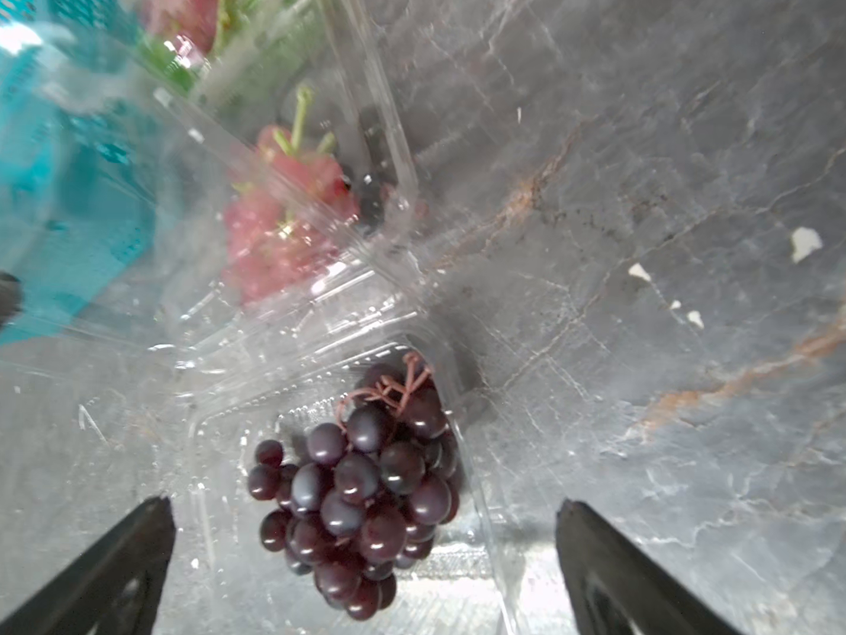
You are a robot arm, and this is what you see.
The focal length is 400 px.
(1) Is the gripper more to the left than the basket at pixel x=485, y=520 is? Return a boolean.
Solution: true
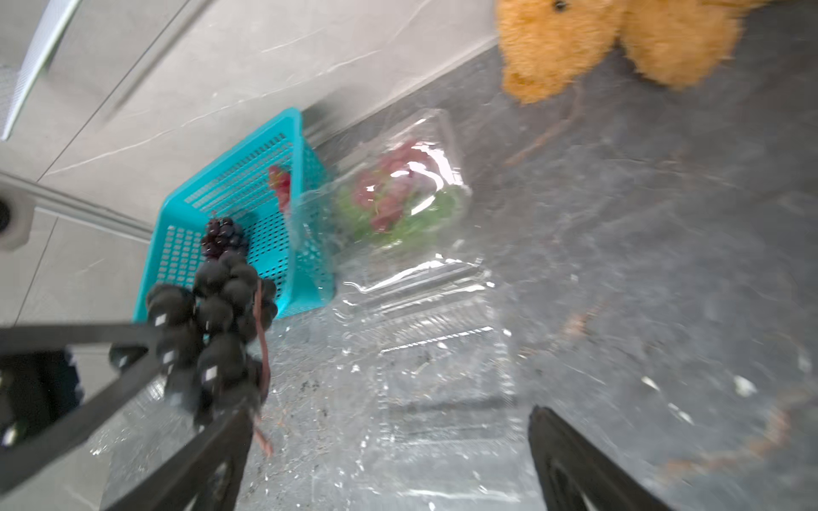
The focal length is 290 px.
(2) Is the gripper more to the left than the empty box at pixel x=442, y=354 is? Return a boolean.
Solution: true
